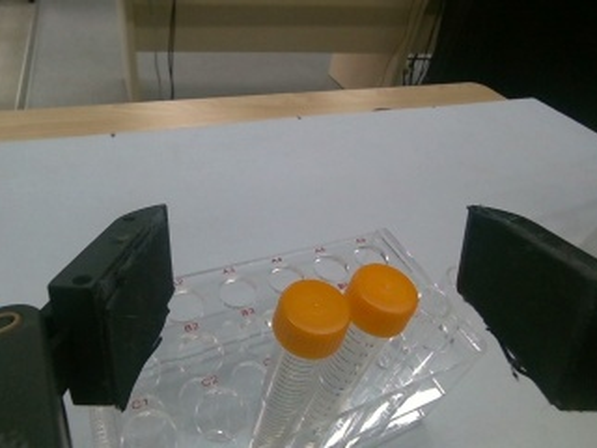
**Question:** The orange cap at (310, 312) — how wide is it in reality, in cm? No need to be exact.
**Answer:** A gripper closing on the orange cap at (310, 312) needs an opening of about 2 centimetres.

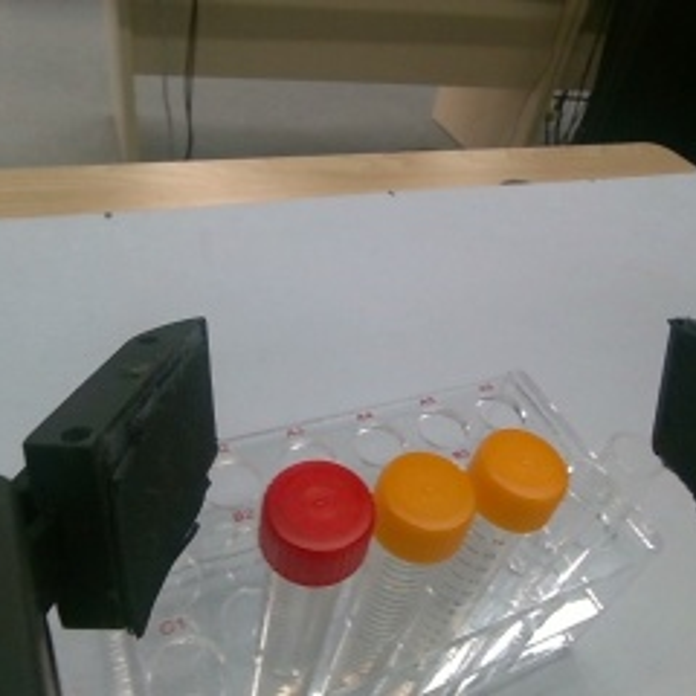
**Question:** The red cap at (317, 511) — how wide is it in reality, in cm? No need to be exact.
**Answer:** A gripper closing on the red cap at (317, 511) needs an opening of about 2 centimetres.

